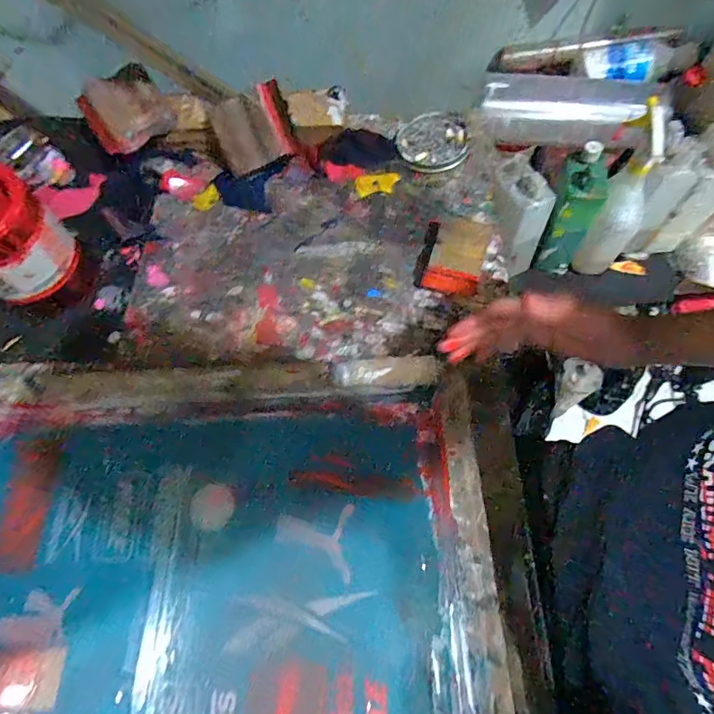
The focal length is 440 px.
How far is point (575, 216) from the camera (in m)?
0.712
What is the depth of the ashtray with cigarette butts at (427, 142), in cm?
59.7
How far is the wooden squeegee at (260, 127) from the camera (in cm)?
56.7
